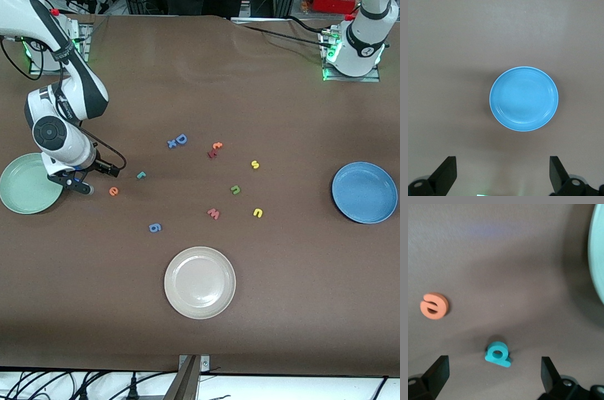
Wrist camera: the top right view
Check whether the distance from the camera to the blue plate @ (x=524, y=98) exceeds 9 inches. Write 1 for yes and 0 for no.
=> 1
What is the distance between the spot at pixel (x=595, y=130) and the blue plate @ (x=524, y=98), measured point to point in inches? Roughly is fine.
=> 10 inches
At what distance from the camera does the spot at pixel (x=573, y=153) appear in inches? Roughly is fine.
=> 21 inches
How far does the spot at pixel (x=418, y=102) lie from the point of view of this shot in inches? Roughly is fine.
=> 19 inches
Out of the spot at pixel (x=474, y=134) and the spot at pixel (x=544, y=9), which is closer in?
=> the spot at pixel (x=544, y=9)
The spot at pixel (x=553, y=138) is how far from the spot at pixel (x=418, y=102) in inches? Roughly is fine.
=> 17 inches
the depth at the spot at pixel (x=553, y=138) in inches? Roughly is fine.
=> 20 inches
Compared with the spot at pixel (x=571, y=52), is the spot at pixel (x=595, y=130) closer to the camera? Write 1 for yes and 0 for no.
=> 0
